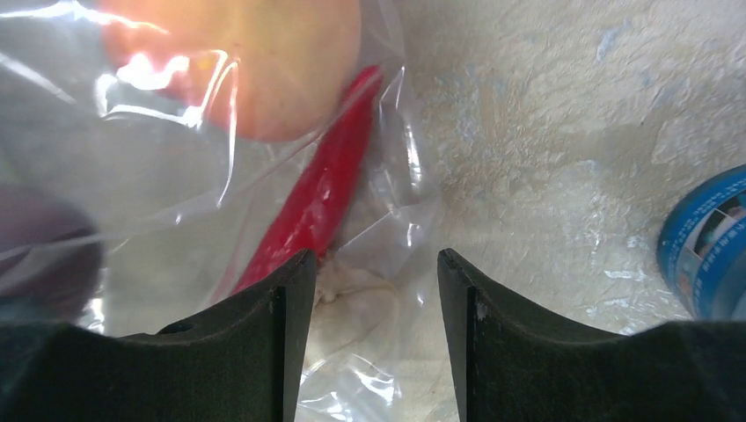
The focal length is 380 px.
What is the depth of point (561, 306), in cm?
16.4
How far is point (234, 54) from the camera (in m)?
0.165
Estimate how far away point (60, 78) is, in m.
0.205
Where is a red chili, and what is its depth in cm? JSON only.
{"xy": [306, 223], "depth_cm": 16.5}
